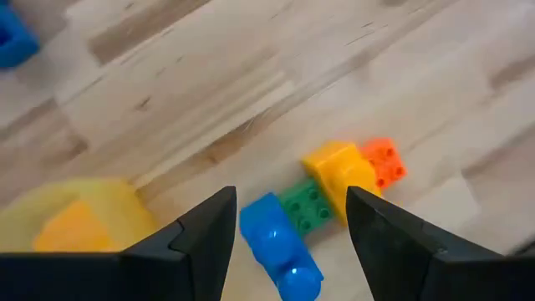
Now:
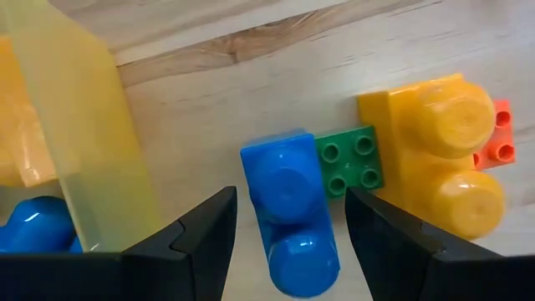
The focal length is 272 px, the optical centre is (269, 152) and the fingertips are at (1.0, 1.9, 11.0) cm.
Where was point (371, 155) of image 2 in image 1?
[320, 200]
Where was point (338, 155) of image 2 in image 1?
[300, 207]
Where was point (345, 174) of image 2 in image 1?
[309, 216]
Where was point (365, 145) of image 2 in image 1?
[314, 195]
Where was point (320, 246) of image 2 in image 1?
[305, 270]
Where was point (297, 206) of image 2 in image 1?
[284, 252]
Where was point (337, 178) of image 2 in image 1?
[304, 221]
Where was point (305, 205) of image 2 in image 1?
[290, 247]
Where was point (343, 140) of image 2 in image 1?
[300, 197]
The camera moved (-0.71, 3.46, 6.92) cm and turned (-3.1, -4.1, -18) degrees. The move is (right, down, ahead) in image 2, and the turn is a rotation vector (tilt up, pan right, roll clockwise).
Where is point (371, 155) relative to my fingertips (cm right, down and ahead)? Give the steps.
Same point in image 1: (320, 200)
Lens distortion: small
Corrected for the turn = (320, 200) rotated by (3.1, 4.1, 18) degrees = (324, 202)
Shift in x = 324 - 371 = -47 px
Pixels from centre = 324 - 269 = 55 px
Depth = (focal length * move right - pixels from centre * move ahead) / shift = (272 * (-0.71) - 55 * 6.92) / (-47) = (-193.12 - 380.6) / (-47) = -573.72 / (-47) = 12.2 cm
Right of the camera = (x - centre x) * depth / focal length = (371 - 269) * 12.2 / 272 = 4.6 cm
Down from the camera = (y - centre y) * depth / focal length = (155 - 152) * 12.2 / 272 = 0.1 cm
Offset = (right, down, depth) - fingertips = (4.6, 0.1, 12.2) - (1.0, 1.9, 11.0) = (3.6, -1.8, 1.2) cm
Is that point where the fingertips would close? no
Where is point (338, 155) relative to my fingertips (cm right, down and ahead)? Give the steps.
Same point in image 1: (300, 207)
Lens distortion: small
Corrected for the turn = (300, 207) rotated by (3.1, 4.1, 18) degrees = (303, 202)
Shift in y = 202 - 155 = 47 px
Pixels from centre = 202 - 152 = 50 px
Depth = (focal length * move down - pixels from centre * move ahead) / shift = (272 * 3.46 - 50 * 6.92) / 47 = (941.12 - 346) / 47 = 595.12 / 47 = 12.7 cm
Right of the camera = (x - centre x) * depth / focal length = (338 - 269) * 12.7 / 272 = 3.2 cm
Down from the camera = (y - centre y) * depth / focal length = (155 - 152) * 12.7 / 272 = 0.1 cm
Offset = (right, down, depth) - fingertips = (3.2, 0.1, 12.7) - (1.0, 1.9, 11.0) = (2.2, -1.8, 1.7) cm
Is that point where the fingertips would close? no
